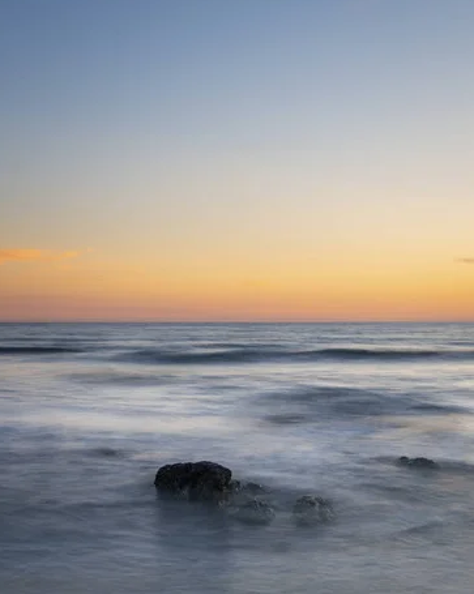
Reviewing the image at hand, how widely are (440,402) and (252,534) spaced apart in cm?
1285

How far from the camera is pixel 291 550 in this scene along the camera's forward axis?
514cm

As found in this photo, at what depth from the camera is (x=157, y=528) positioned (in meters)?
5.78

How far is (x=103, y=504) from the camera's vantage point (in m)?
6.61

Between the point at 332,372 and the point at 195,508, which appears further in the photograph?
the point at 332,372

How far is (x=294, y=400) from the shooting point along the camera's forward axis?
1796 cm

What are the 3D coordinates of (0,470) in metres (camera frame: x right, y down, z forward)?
(-2.88, 2.12, 8.29)

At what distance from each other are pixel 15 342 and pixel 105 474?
55926mm

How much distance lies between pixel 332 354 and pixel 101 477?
38940 millimetres

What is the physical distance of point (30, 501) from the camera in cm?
676

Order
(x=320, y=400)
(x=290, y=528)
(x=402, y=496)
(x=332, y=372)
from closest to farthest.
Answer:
(x=290, y=528), (x=402, y=496), (x=320, y=400), (x=332, y=372)

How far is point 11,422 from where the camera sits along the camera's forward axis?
41.7 feet

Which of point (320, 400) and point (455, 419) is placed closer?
point (455, 419)

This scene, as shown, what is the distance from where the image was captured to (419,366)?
3491 centimetres

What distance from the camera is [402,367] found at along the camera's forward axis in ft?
111

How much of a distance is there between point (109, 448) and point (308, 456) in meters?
2.86

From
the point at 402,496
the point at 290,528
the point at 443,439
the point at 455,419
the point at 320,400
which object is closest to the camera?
the point at 290,528

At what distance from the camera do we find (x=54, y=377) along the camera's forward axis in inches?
979

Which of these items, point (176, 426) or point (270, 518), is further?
point (176, 426)

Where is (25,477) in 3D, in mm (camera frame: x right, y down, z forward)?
(-2468, 2111, 7930)

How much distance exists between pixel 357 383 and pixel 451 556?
1893 cm

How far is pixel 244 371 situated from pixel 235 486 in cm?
2423

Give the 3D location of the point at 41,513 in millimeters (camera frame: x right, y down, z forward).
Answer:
(-1826, 2028, 6324)
